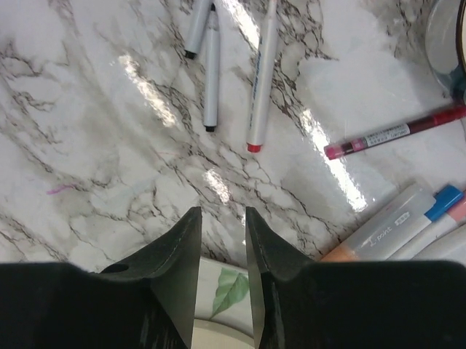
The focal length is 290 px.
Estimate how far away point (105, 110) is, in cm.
23.1
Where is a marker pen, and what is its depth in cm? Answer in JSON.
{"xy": [269, 30], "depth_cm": 19.2}
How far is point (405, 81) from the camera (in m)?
0.202
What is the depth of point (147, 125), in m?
0.232
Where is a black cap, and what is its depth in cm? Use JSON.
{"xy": [190, 54], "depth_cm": 20.5}
